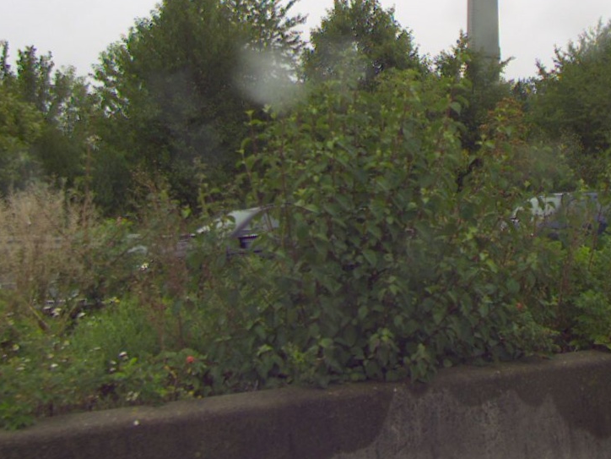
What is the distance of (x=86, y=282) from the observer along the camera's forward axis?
3.93 metres

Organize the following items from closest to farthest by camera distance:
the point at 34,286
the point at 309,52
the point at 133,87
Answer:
the point at 34,286 < the point at 133,87 < the point at 309,52

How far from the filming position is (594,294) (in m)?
3.61

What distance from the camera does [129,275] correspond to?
4259 mm

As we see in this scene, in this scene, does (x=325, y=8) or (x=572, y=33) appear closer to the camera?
(x=325, y=8)

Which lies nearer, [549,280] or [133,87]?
[549,280]

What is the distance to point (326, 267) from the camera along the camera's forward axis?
292cm

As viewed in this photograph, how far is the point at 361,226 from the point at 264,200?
375 millimetres

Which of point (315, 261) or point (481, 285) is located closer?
point (315, 261)

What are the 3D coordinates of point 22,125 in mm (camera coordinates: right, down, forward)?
(-7954, -2803, 23136)

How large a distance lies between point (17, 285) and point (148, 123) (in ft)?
72.8

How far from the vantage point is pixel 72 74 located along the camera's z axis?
3056cm

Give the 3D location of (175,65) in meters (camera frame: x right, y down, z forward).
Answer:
(-4.06, -4.93, 25.75)

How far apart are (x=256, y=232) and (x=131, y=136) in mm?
23151

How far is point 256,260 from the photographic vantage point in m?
2.90

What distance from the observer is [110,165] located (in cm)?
2429

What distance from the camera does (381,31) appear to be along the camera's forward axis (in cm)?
3907

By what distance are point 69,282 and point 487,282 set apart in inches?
75.6

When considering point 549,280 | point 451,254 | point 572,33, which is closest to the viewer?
point 451,254

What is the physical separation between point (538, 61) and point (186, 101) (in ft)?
77.3

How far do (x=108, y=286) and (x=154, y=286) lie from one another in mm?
478

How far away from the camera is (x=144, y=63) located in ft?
82.7

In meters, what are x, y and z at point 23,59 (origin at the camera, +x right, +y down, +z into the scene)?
(-9.58, -5.52, 27.81)
